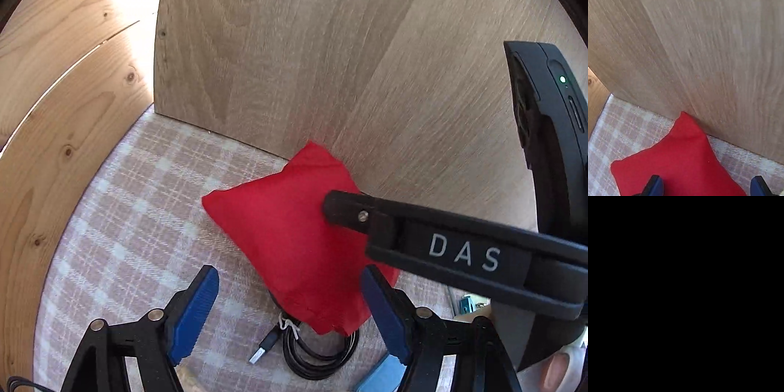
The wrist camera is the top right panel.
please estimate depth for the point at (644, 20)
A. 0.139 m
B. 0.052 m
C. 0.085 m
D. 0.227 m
C
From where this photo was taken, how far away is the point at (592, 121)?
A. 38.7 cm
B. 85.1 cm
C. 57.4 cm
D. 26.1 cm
D
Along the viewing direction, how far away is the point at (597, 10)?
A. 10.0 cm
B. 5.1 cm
A
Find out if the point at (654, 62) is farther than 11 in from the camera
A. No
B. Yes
A
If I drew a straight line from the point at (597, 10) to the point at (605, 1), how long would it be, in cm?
1.7 cm
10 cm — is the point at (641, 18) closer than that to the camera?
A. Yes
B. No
A
